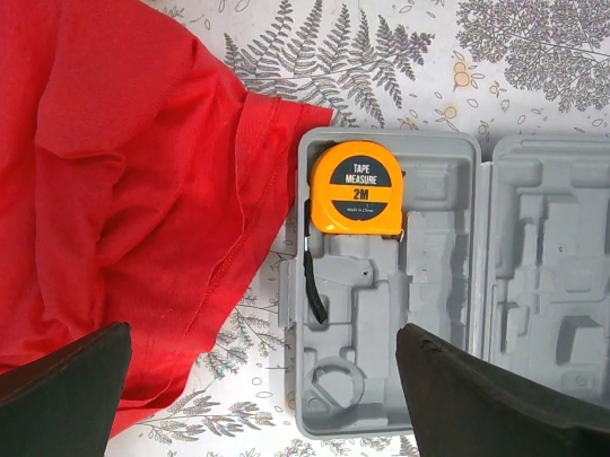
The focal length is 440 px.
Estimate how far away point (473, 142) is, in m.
0.282
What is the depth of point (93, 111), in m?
0.233
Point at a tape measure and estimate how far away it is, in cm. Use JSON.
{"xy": [356, 177], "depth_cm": 27.1}
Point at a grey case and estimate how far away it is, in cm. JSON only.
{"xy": [510, 265], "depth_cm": 30.2}
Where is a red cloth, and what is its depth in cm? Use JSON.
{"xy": [101, 179], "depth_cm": 24.9}
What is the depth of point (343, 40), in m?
0.289
